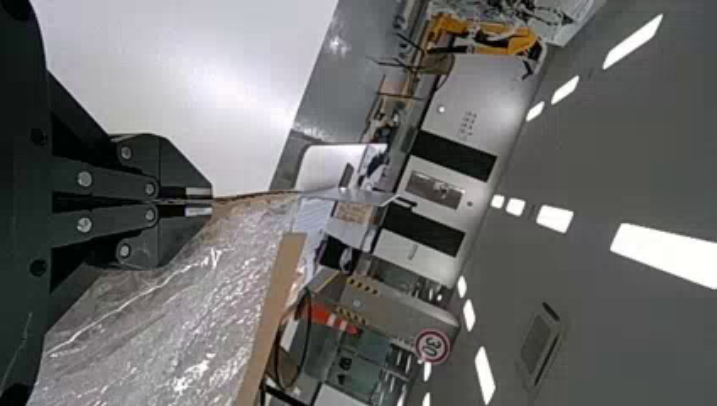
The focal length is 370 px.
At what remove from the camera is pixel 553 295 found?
13.228ft

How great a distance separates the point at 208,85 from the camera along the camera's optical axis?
0.365 meters

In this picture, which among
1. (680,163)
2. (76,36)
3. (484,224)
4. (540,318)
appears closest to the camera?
(76,36)

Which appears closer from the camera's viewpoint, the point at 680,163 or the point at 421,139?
the point at 680,163

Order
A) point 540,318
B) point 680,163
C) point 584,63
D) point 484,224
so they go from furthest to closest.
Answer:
point 484,224 → point 584,63 → point 540,318 → point 680,163

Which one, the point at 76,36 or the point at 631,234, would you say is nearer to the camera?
the point at 76,36

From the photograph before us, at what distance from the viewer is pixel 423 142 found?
1034.7 cm

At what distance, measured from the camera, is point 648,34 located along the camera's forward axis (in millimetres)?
4282

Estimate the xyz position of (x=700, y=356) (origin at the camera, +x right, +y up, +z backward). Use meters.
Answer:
(1.877, -0.849, -1.998)

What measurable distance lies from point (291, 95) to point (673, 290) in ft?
9.589

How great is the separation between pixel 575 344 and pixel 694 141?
1902 mm

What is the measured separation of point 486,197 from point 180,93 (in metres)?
10.313

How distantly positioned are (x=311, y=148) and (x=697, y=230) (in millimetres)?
2751

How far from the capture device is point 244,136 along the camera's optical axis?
0.453 meters

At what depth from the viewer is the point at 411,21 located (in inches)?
175.73

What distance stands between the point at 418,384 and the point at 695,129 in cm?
871.3

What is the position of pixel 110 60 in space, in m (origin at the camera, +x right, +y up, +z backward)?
(-0.181, 0.104, -0.265)

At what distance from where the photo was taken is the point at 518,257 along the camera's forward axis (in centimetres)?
585.7

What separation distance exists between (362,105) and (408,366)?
8767 millimetres

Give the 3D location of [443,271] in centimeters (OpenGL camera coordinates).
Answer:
(238.6, -196.5, -1028.8)

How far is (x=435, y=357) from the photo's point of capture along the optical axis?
4.673 meters

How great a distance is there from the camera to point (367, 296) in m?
8.078
